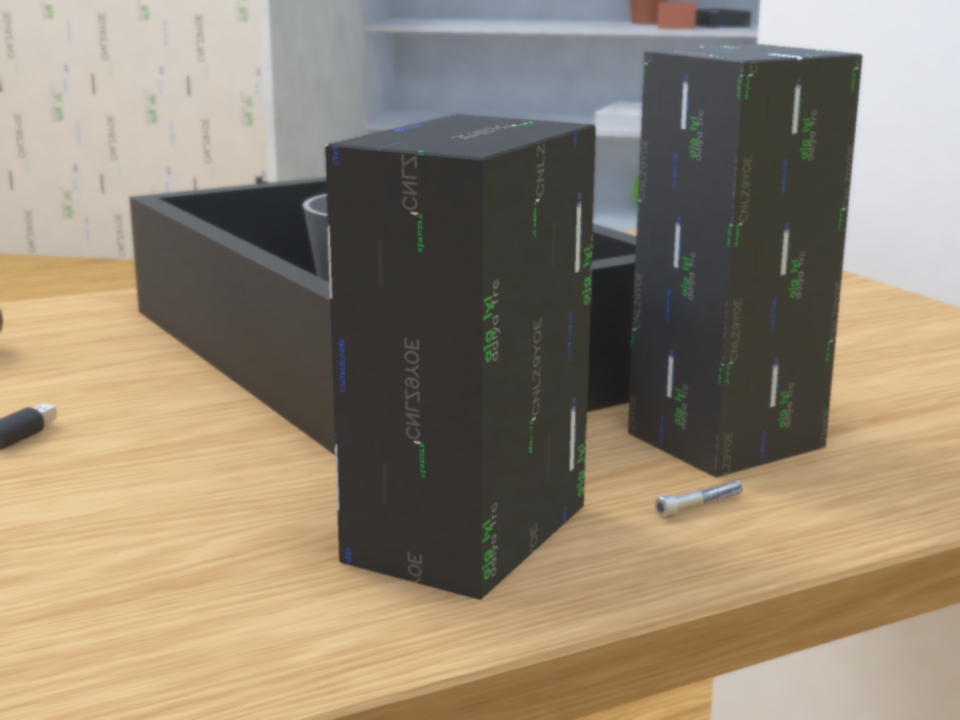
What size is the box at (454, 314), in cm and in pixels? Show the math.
Actual size ≈ 18.3 cm
Edge pixels: (446, 590), (461, 114)
Apparent size = sqrt((461 - 446)^2 + (590 - 114)^2) = 476 px
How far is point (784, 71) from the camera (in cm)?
52.9
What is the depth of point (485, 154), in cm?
42.2
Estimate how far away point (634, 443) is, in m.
0.612
